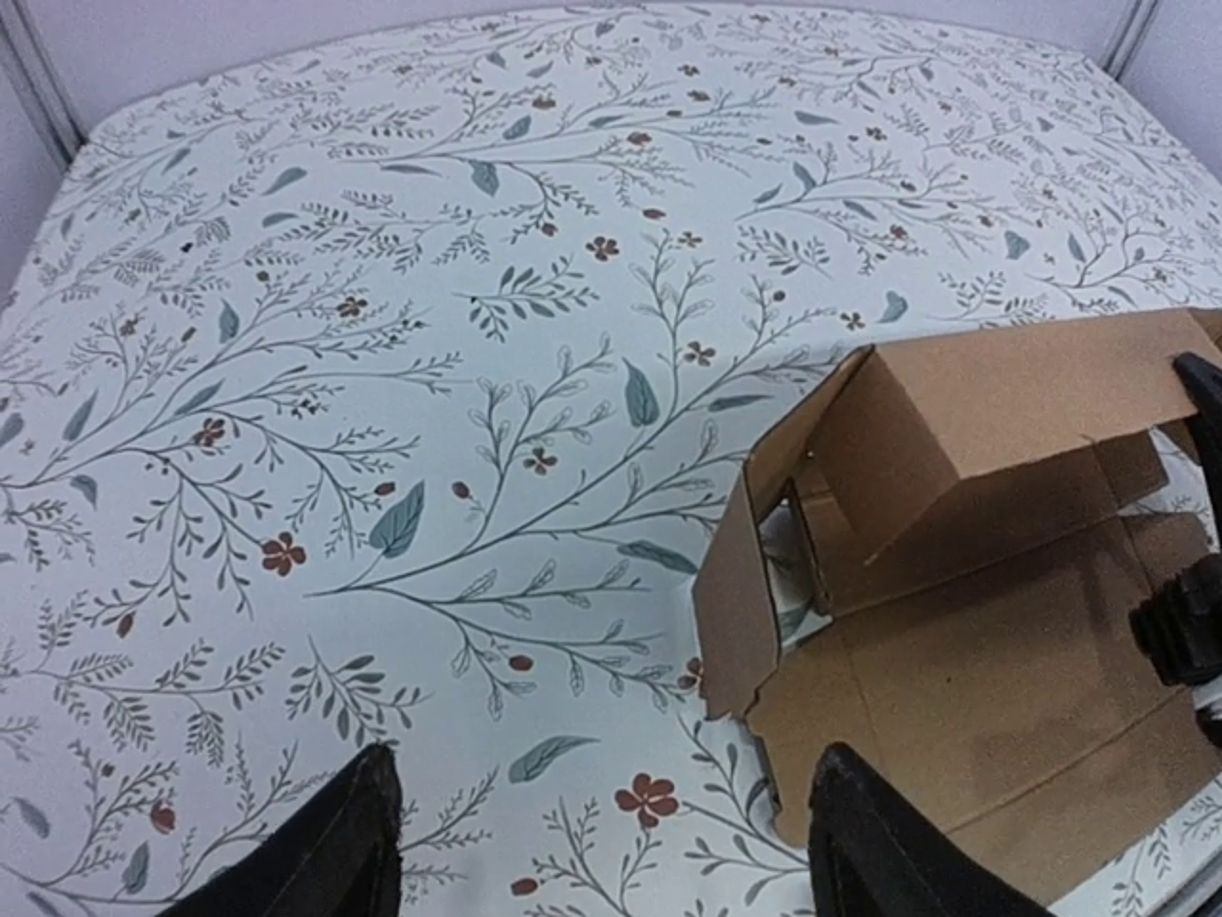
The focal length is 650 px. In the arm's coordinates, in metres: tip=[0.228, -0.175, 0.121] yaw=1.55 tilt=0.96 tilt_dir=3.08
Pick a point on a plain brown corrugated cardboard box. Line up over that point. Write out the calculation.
Plain brown corrugated cardboard box: at (957, 472)
Spot straight below the gripper: (588, 790)
Gap right in the image ≈ 0.087 m
Gap up in the image ≈ 0.067 m
Image right, in the arm's axes = (cos(yaw), sin(yaw)) = (cos(1.55), sin(1.55)) = (0.021, 1.000)
Image up, in the arm's axes = (-sin(yaw), cos(yaw)) = (-1.000, 0.021)
Move = gap right * image right + gap up * image up = 0.087 * (0.021, 1.000) + 0.067 * (-1.000, 0.021) = (-0.065, 0.088) m
Target = tip + move = (0.228, -0.175) + (-0.065, 0.088) = (0.163, -0.087) m
Length of the move = sqrt((-0.065)^2 + 0.088^2) = 0.109 m
Lined up to begin with (within 0.02 m)? 0.109 >= 0.02, so no
